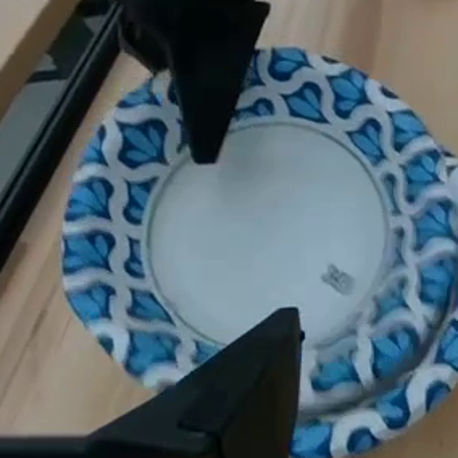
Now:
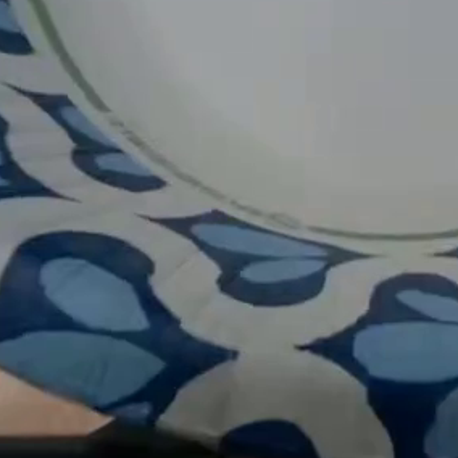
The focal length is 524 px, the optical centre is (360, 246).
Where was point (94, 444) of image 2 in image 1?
on the gripper
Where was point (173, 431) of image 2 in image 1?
on the gripper
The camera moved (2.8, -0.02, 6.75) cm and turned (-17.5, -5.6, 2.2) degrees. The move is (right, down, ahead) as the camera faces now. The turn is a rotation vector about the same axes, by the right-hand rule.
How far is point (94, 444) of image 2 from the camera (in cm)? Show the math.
Same point in image 1: it moves with the camera, so can't triangulate
Depth ~ 3.4 cm
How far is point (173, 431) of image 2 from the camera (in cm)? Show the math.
Same point in image 1: it moves with the camera, so can't triangulate
Depth ~ 5.8 cm
